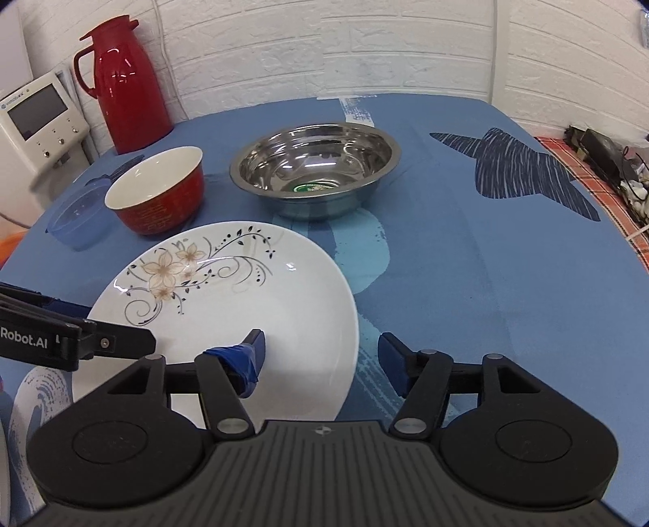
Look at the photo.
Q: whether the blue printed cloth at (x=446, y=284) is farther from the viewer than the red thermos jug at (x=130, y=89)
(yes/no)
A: no
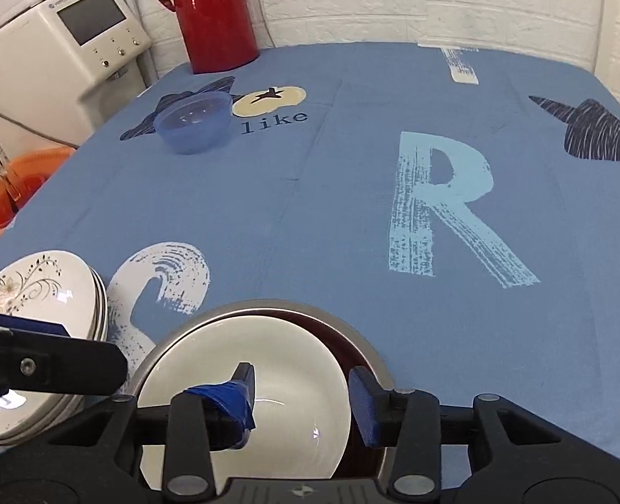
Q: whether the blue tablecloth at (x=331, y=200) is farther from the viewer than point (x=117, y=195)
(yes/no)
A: no
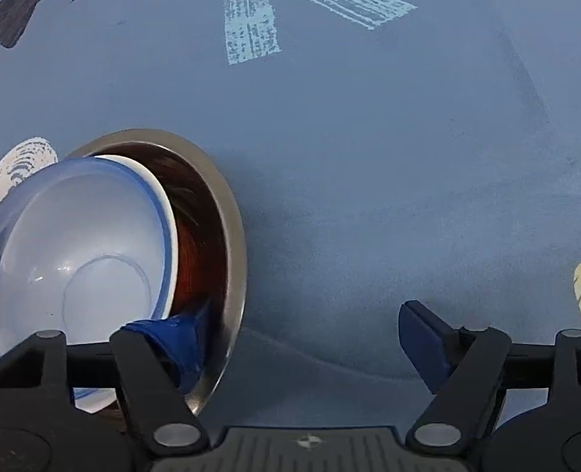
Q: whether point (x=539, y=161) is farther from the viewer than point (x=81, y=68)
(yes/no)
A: no
